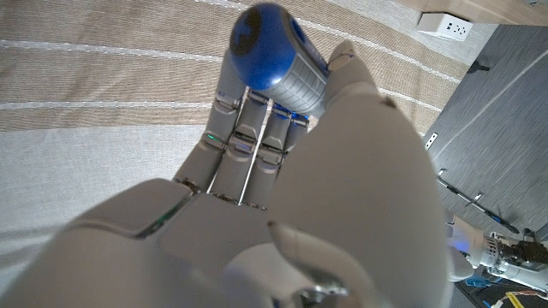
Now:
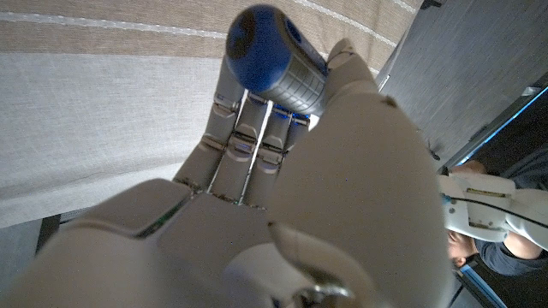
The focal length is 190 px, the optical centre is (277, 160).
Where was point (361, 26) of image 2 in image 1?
[402, 96]
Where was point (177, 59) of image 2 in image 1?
hidden
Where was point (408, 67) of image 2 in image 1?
[459, 126]
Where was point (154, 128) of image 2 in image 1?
hidden
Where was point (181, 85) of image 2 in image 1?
hidden
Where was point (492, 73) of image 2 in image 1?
out of view
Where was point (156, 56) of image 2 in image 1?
hidden
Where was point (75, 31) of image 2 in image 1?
[179, 110]
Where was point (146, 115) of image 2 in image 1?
hidden
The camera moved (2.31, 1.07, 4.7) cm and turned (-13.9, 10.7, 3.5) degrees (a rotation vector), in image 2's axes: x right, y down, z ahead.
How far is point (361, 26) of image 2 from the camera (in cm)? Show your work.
In image 1: (402, 96)
Lens distortion: small, but non-square pixels can throw off triangulation
Depth by eye ~ 67.3 cm
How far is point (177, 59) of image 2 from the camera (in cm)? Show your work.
In image 1: hidden, so can't triangulate
Depth by eye ~ 46.6 cm
